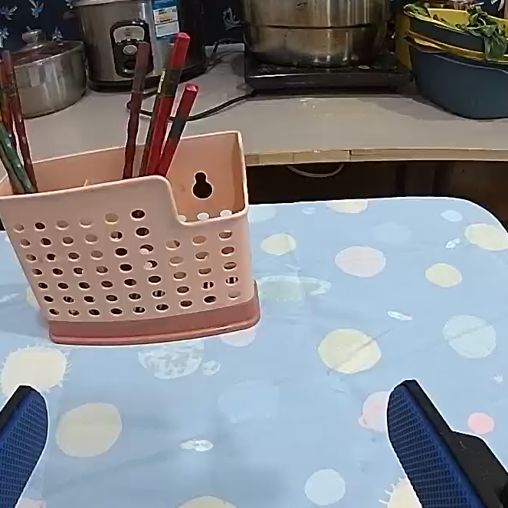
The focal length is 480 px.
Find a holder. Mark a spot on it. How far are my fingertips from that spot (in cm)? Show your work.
Where the fingertips would meet: at (223, 396), depth ≈ 12.9 cm
Holder: at (141, 260), depth ≈ 34.4 cm
Forward = object depth - fingertip depth = 34.4 - 12.9 = 21.5 cm
Right of the fingertips ≈ -5.8 cm
Down from the fingertips ≈ -4.0 cm
Total distance = √(forward² + right² + down²) = √(21.5² + (-5.8)² + (-4.0)²) = 22.6 cm
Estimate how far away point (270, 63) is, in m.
0.758
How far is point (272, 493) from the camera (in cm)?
26.9
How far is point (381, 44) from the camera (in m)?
0.741
